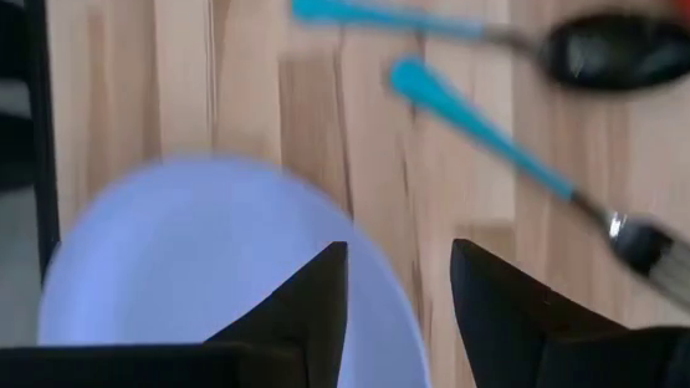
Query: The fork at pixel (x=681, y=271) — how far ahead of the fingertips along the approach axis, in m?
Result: 0.067m
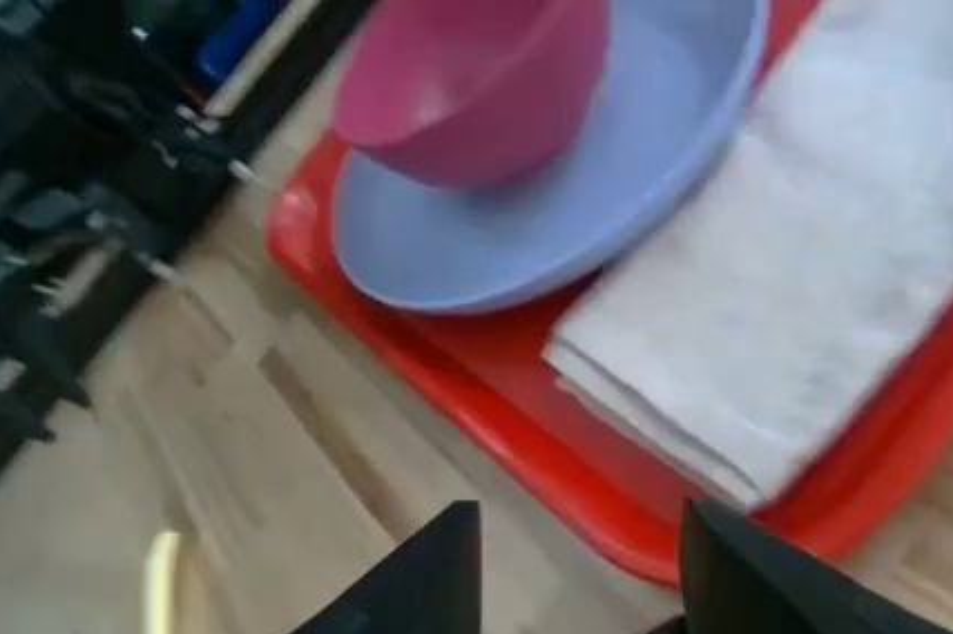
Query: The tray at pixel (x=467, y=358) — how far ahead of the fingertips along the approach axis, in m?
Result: 0.242m
